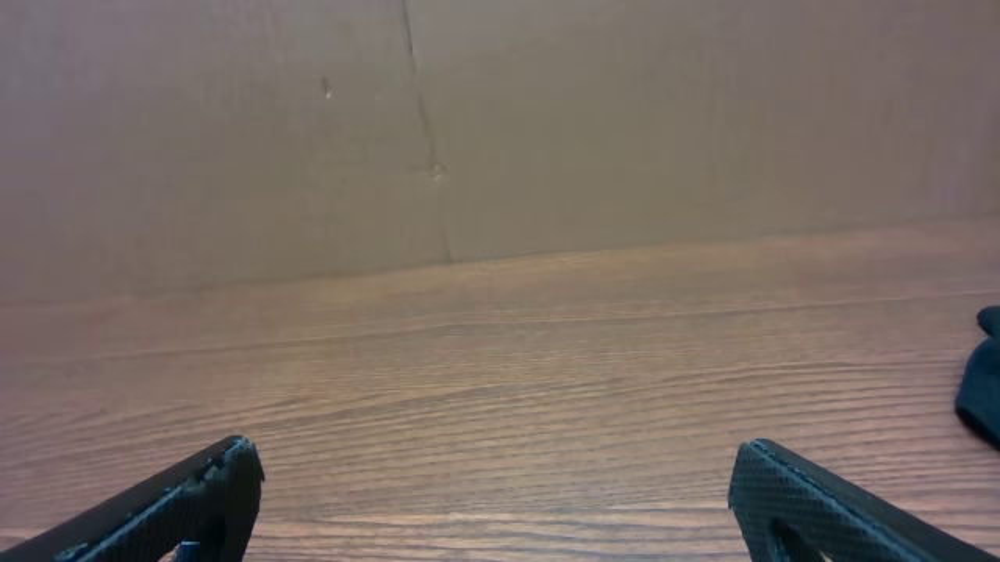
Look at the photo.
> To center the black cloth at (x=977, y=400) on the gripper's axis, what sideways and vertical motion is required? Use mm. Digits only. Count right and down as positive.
+307, +133
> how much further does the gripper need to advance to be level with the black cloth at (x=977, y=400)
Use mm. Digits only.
191
